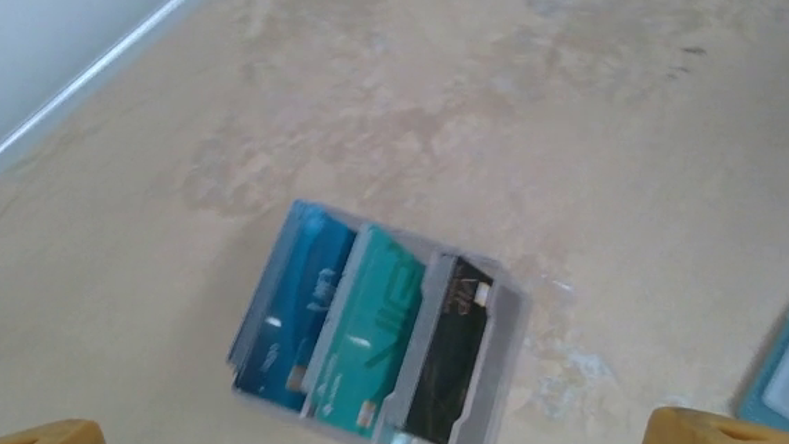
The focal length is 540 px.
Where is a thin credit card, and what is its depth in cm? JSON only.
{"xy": [306, 264], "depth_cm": 26.0}
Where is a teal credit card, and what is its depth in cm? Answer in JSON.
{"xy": [364, 340], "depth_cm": 25.4}
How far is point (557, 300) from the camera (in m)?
0.297
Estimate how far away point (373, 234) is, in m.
0.262
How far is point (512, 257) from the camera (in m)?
0.311
